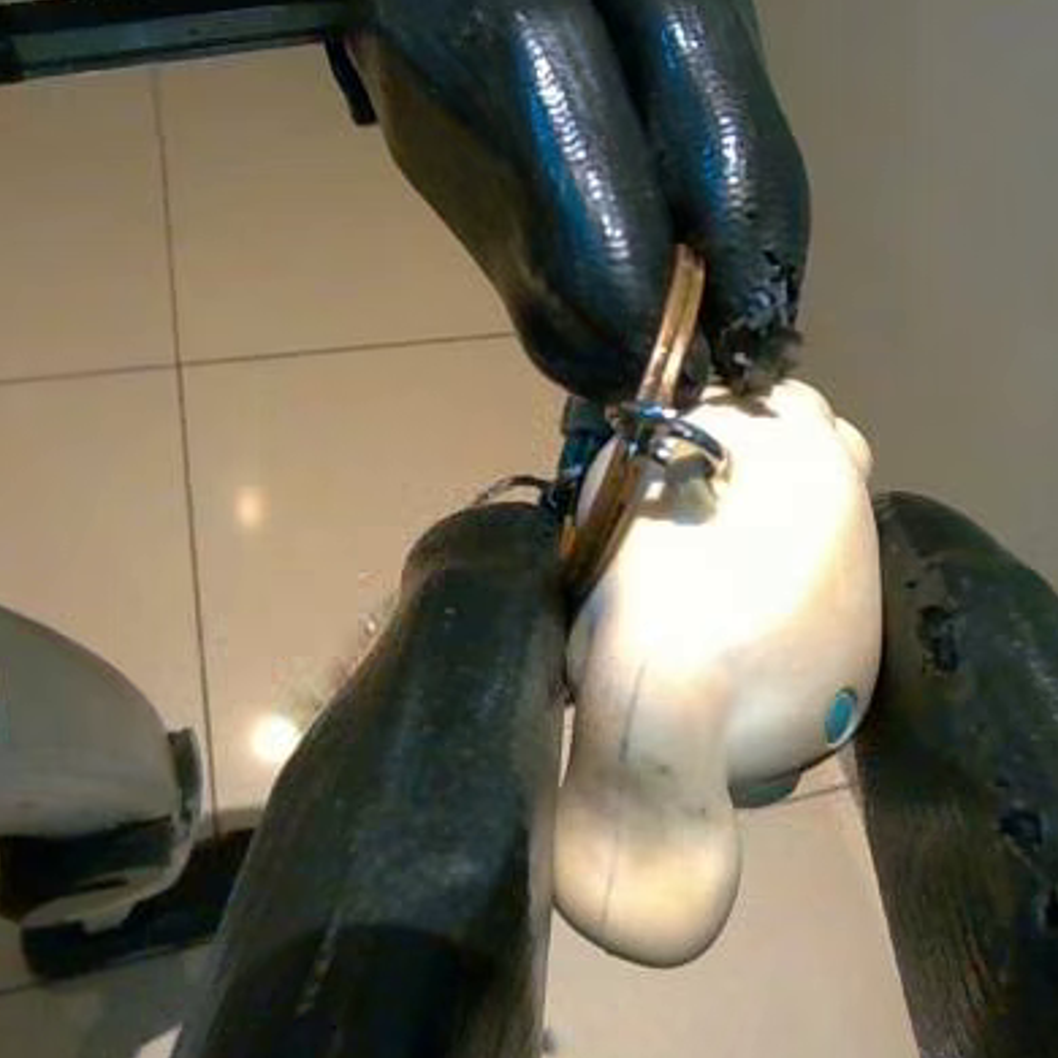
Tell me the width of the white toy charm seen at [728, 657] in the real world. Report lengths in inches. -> Just about 0.8 inches.
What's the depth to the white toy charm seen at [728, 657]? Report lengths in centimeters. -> About 7.4 centimeters.
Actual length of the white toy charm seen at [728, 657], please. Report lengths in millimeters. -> around 43 millimeters
